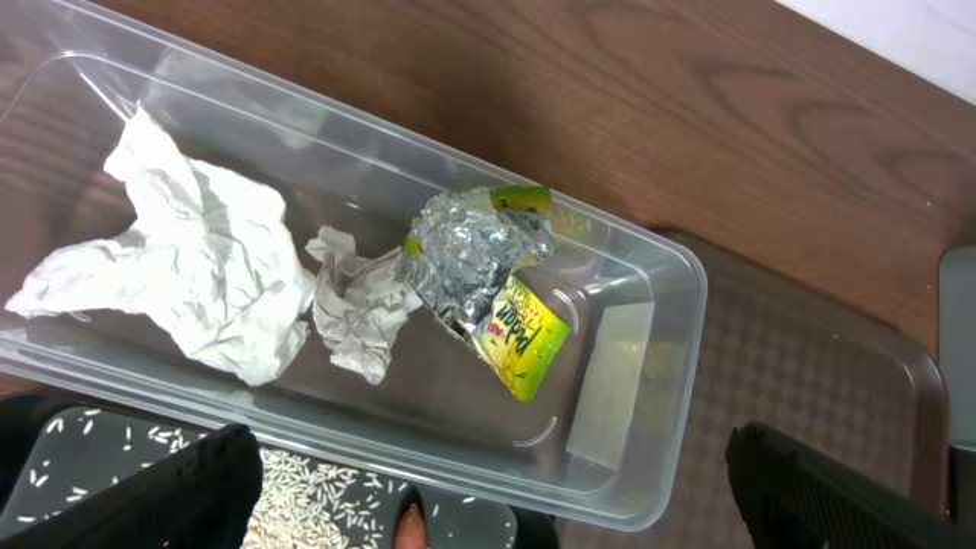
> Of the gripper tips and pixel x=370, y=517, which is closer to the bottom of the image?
Pixel x=370, y=517
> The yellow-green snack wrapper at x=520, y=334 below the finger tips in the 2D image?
Nope
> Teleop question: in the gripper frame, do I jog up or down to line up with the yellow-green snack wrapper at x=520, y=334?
Down
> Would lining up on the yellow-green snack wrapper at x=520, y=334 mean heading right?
Yep
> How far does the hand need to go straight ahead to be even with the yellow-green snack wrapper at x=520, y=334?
Approx. 180 millimeters
